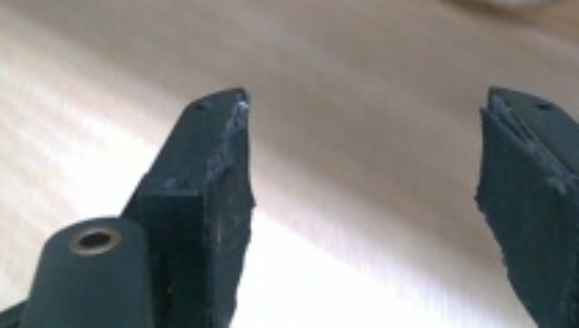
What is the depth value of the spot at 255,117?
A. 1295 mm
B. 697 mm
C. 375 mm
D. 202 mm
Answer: D. 202 mm
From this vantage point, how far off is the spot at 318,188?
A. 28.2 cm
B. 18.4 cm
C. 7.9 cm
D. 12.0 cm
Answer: B. 18.4 cm
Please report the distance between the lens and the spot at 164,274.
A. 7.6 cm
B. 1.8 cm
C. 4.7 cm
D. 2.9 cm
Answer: A. 7.6 cm
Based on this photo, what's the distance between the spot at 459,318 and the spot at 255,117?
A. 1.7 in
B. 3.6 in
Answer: B. 3.6 in
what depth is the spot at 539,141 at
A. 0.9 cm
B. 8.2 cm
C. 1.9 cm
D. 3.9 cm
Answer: B. 8.2 cm
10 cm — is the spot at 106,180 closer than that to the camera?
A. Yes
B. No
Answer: B. No
